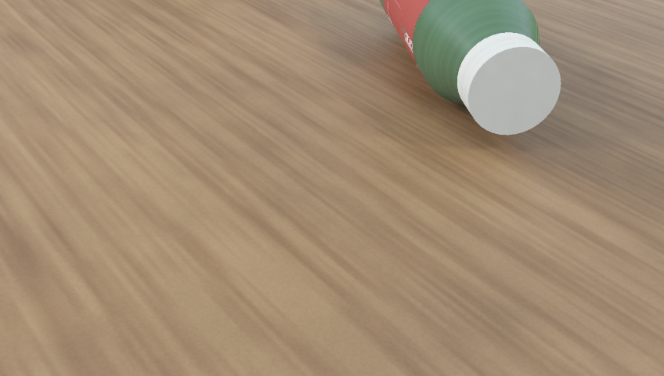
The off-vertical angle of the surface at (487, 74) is 0°.
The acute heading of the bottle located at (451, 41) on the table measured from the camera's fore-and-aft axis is 9°.
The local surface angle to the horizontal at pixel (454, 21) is 49°.
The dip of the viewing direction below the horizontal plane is 30°.
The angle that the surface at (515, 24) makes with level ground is 26°.
